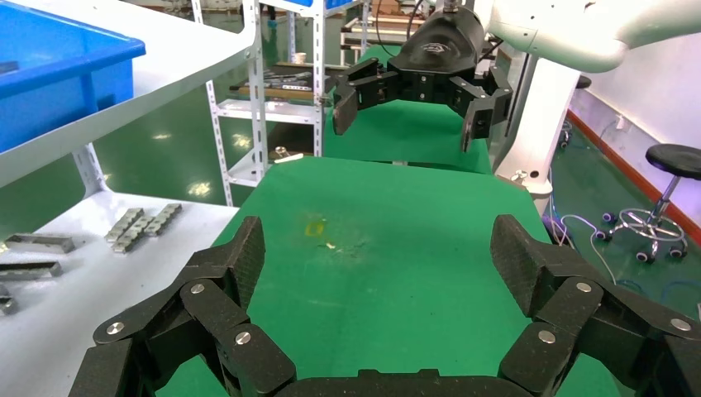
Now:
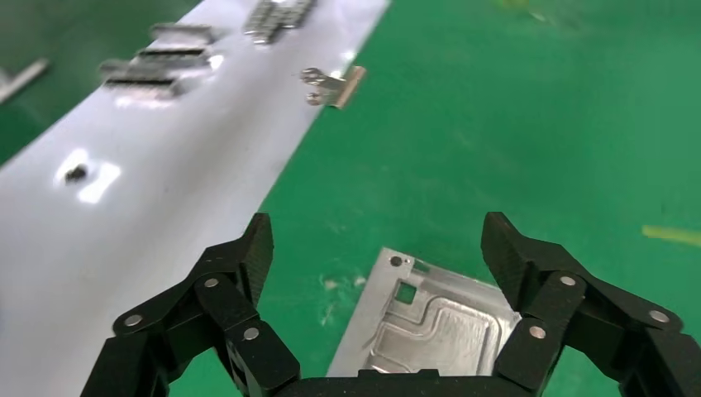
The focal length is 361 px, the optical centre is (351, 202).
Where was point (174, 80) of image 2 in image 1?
[14, 297]
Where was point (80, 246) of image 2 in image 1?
out of view
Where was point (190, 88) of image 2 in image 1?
[32, 304]
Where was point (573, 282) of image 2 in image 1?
on the gripper
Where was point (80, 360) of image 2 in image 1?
out of view
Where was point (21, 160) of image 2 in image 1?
out of view
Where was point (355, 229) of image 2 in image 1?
out of view
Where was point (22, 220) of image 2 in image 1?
out of view
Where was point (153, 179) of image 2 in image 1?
out of view
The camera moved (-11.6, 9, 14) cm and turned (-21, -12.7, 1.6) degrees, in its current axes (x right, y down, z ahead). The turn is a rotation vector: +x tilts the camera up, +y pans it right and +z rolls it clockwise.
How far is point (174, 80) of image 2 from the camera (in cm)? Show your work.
In image 1: (14, 297)
Lens distortion: small
With the camera's turn undone = (14, 297) rotated by (21, 12.7, -1.6) degrees = (147, 165)
Parallax in y = 165 − 80 = 85 px
Pixels from centre = 165 − 202 = -37 px
Depth = (focal length × move down − pixels from centre × move ahead) / parallax = (361 × 9 − (-37) × 14) / 85 = (3249 − (-518)) / 85 = 3767 / 85 = 44.3 cm
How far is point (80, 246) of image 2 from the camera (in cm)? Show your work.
In image 1: out of view, so can't triangulate
Estimated depth ≈ 33.3 cm
